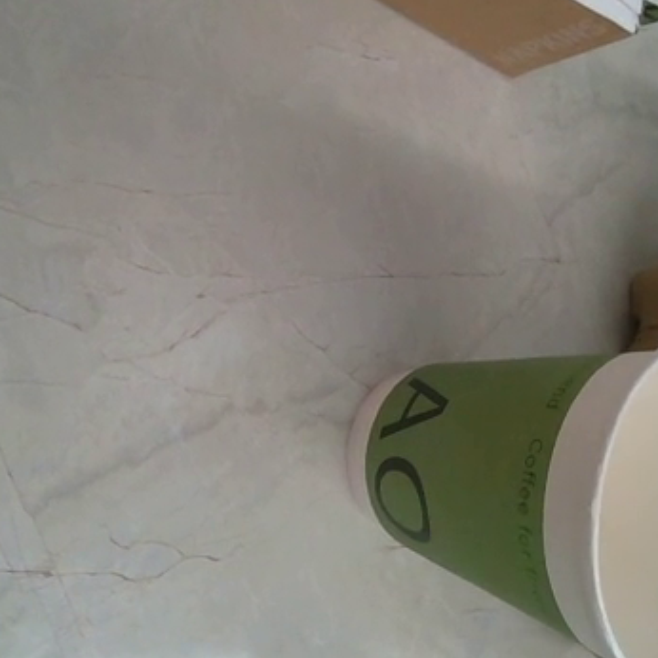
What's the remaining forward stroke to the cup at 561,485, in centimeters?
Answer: 6.5 centimeters more.
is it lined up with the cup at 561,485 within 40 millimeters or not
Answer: No.
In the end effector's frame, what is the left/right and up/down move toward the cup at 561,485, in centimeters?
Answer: Move the gripper 5.5 centimeters to the right and 4.6 centimeters down.
